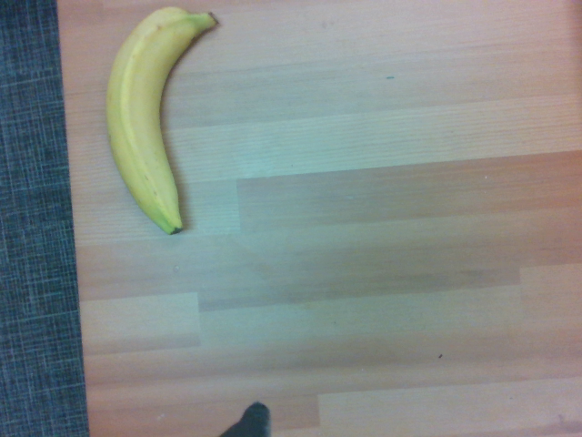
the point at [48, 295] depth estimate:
864 mm
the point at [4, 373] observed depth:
856 mm
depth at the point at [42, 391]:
859 mm
